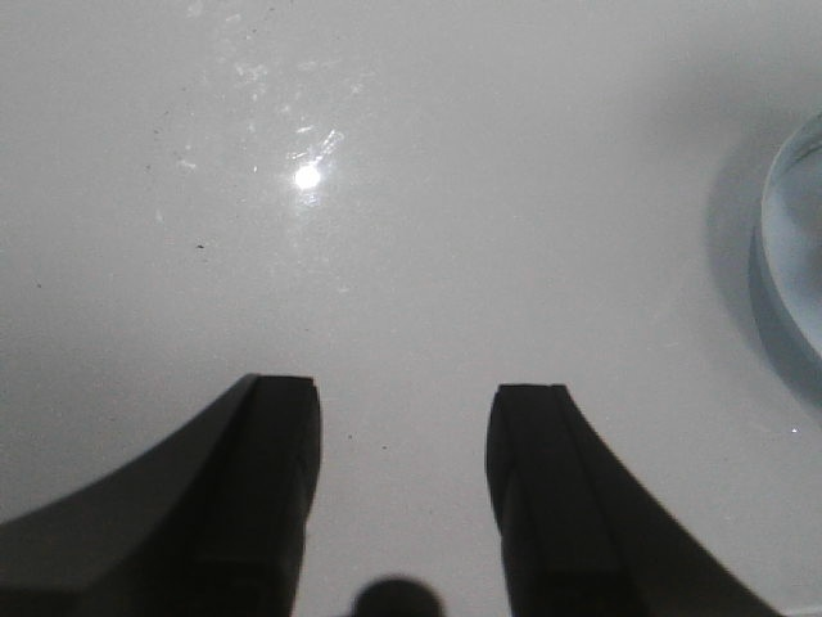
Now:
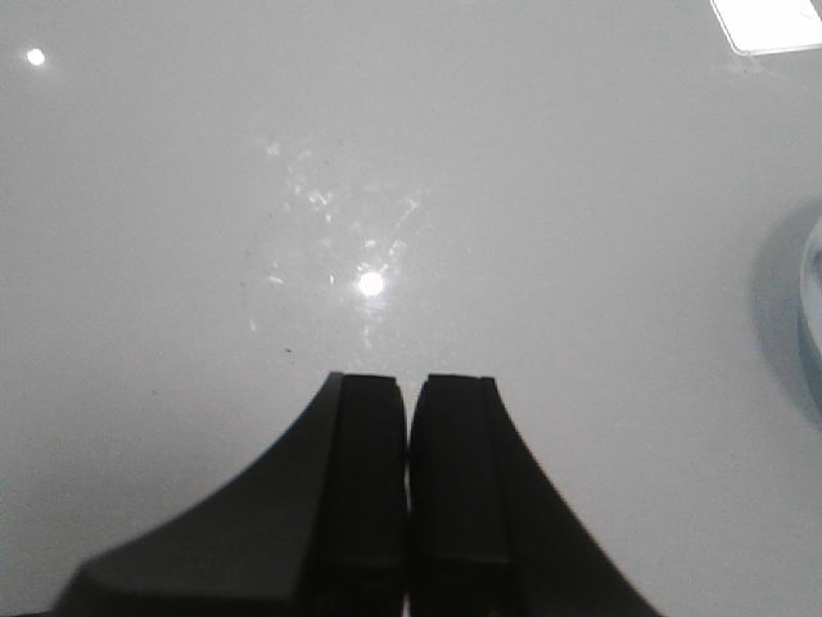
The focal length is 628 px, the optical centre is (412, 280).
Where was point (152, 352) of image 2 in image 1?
[36, 239]
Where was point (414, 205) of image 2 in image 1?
[354, 89]
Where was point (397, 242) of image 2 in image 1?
[333, 131]
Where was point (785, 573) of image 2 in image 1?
[716, 503]
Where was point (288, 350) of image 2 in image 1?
[200, 246]
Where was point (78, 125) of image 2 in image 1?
out of view
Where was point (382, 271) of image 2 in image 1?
[314, 164]
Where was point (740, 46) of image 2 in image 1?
out of view
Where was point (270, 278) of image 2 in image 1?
[181, 162]
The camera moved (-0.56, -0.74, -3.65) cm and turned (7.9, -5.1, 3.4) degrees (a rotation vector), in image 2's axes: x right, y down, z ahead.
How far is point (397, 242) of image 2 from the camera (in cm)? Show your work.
Same point in image 1: (333, 131)
Lens distortion: small
Without the rotation = (333, 131) rotated by (-7.9, 5.1, -3.4) degrees = (385, 224)
Disparity in y = 224 − 242 = -18 px
Pixels from centre = 224 − 280 = -56 px
Depth = (focal length × move down − pixels from centre × move ahead) / disparity = (628 × (-0.74) − (-56) × (-3.65)) / (-18) = (-464.72 − 204.4) / (-18) = -669.12 / (-18) = 37.2 cm
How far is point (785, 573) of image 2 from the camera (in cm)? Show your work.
Same point in image 1: (716, 503)
Lens distortion: small
Without the rotation = (716, 503) rotated by (-7.9, 5.1, -3.4) degrees = (827, 598)
Disparity in x = 827 − 785 = 42 px
Pixels from centre = 827 − 412 = 415 px
Depth = (focal length × move right − pixels from centre × move ahead) / disparity = (628 × (-0.56) − 415 × (-3.65)) / 42 = (-351.68 − (-1514.75)) / 42 = 1163.07 / 42 = 27.7 cm
